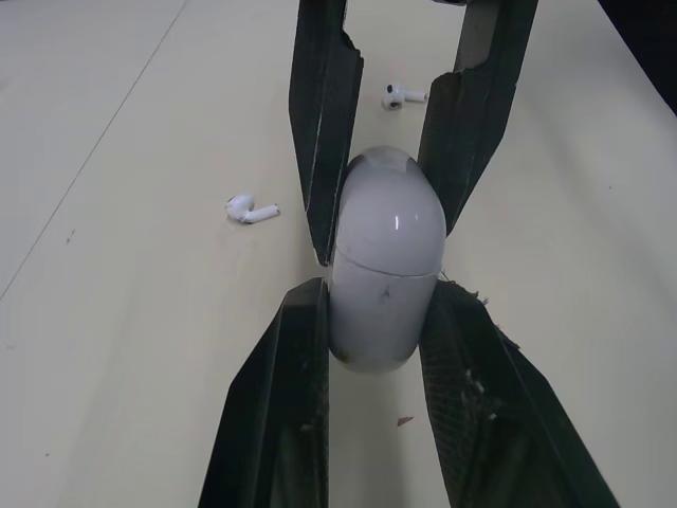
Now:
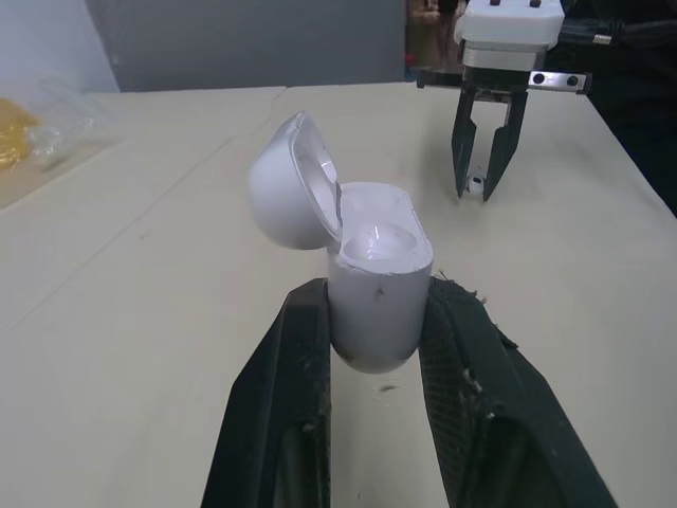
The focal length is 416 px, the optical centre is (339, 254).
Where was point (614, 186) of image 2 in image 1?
[598, 64]
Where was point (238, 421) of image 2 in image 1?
on the gripper
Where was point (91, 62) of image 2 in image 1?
out of view
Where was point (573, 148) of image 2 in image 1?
[547, 18]
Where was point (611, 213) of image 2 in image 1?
[599, 102]
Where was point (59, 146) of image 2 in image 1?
out of view
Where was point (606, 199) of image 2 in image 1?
[591, 83]
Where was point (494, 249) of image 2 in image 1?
hidden
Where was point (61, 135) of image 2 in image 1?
out of view
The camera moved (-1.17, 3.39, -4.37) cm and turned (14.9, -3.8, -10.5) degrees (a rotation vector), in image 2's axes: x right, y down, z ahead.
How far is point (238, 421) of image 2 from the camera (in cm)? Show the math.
In image 1: it moves with the camera, so can't triangulate
Depth by eye ~ 6.1 cm
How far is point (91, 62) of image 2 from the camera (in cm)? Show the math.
In image 1: out of view, so can't triangulate
Depth by eye ~ 77.3 cm
